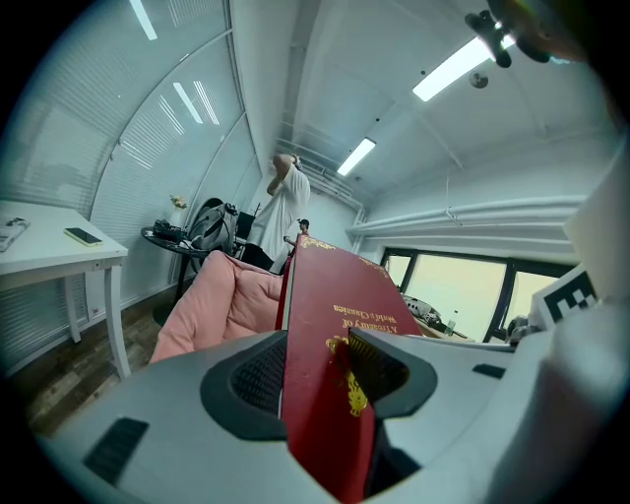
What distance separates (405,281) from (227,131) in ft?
11.806

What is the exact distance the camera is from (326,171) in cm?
343.1

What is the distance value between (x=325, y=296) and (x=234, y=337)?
46.5 centimetres

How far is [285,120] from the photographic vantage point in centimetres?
244.1

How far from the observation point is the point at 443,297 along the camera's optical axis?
1.769m

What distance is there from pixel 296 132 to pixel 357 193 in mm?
2132

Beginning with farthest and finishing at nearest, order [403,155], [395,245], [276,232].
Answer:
[395,245]
[403,155]
[276,232]

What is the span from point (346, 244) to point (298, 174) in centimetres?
323.2

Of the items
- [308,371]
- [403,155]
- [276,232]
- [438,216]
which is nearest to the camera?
[308,371]

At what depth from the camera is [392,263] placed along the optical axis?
10.250 ft

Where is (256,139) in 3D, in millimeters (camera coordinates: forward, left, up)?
(2049, 1032, 1980)

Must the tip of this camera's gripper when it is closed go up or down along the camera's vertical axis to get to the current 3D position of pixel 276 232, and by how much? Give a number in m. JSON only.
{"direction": "up", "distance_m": 0.217}

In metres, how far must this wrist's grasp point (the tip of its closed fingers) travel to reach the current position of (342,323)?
0.020

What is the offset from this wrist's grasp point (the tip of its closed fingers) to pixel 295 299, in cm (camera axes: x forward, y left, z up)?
(1.3, 2.6, 1.6)

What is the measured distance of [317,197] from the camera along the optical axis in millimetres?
3861

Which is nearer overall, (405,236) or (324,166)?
(405,236)

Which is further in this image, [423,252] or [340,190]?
[340,190]

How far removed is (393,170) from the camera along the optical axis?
2.640 m

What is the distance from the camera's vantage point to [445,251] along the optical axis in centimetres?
197.4

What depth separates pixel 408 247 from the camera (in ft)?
8.895

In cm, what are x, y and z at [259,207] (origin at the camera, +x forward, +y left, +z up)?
(346.8, 143.6, 120.5)

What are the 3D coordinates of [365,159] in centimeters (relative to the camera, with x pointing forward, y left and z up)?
(269.4, -100.2, 198.3)

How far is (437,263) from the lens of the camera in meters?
2.077

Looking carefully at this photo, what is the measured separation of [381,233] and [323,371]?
3.412 metres

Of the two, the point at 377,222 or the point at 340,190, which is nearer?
the point at 377,222

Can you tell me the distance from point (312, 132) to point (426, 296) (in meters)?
3.806

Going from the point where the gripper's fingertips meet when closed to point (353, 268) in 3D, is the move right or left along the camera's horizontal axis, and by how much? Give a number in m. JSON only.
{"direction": "right", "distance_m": 0.036}
